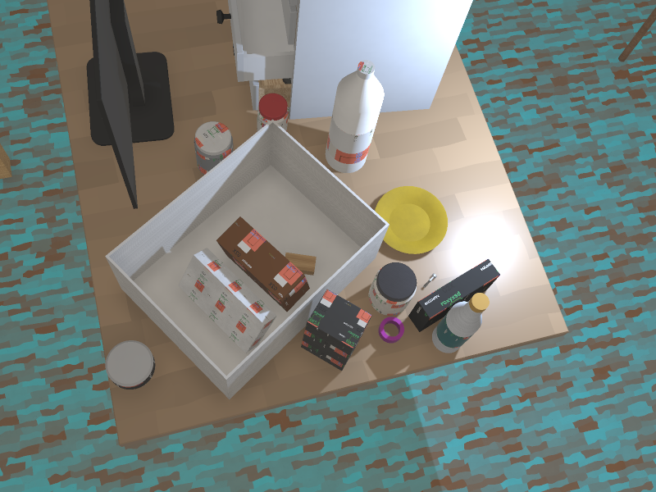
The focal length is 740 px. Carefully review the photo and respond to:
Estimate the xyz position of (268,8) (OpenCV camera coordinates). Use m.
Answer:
(-0.124, -0.497, 1.555)

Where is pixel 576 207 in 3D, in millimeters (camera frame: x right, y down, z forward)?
(891, -137, 2668)

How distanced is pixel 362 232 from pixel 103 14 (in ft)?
1.983

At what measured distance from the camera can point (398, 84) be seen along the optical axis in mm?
1540

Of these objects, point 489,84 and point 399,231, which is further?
point 489,84

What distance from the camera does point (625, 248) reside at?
103.35 inches

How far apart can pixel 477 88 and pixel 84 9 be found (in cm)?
161.2

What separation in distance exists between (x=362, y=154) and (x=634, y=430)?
147.7 cm

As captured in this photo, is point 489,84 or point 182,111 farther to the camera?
point 489,84

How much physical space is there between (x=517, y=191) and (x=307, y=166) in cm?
144.5

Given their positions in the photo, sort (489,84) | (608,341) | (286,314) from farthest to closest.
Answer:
1. (489,84)
2. (608,341)
3. (286,314)

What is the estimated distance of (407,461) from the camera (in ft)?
7.461

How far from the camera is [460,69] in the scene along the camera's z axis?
169.5 cm

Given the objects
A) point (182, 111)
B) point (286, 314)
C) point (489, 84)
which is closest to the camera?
point (286, 314)

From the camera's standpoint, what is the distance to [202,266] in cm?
135.4

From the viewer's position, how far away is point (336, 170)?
1.563 m

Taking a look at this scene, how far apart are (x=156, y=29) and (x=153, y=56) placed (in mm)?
81

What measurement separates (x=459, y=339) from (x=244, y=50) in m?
0.677

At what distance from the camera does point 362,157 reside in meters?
1.519

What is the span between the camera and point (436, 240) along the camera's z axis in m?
1.507

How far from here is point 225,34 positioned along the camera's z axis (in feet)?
5.480

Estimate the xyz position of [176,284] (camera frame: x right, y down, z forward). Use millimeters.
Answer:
(-292, 74, 1434)
